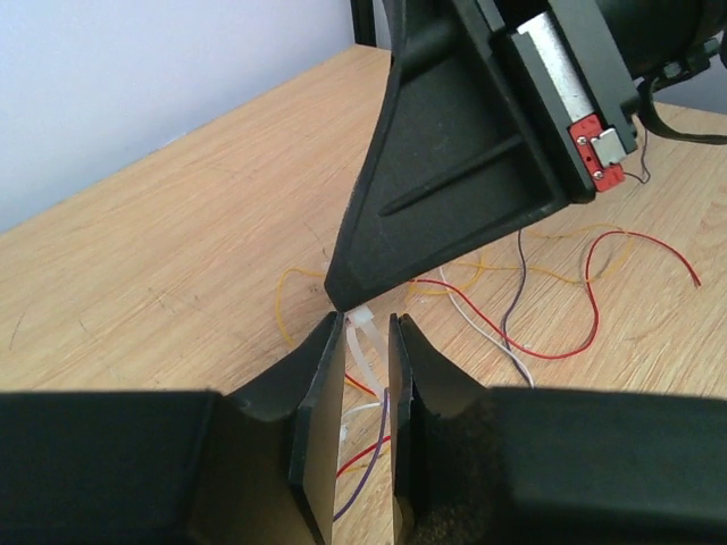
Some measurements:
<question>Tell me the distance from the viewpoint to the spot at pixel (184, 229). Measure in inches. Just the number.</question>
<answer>17.8</answer>
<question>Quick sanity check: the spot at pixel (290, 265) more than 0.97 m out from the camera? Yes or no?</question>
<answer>No.</answer>
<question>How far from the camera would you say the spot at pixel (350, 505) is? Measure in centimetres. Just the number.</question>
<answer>25.1</answer>
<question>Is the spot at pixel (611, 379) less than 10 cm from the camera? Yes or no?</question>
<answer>No.</answer>
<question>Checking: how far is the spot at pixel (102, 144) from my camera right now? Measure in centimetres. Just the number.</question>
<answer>56.2</answer>
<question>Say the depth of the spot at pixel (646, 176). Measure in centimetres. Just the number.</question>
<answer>42.5</answer>
